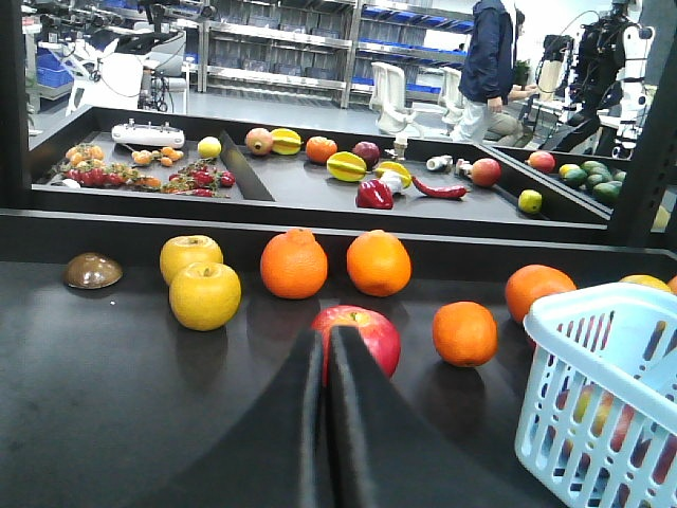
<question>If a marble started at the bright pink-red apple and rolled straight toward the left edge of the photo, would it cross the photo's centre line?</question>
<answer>Yes.</answer>
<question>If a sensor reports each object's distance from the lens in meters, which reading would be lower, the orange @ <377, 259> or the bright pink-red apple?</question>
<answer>The orange.</answer>
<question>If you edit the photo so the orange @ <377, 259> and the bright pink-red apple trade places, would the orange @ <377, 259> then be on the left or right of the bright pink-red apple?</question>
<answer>Right.</answer>
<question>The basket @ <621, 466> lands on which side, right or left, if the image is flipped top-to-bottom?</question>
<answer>Right.</answer>
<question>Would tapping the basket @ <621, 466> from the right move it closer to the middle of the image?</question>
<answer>Yes.</answer>
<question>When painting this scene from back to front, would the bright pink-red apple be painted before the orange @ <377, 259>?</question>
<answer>Yes.</answer>
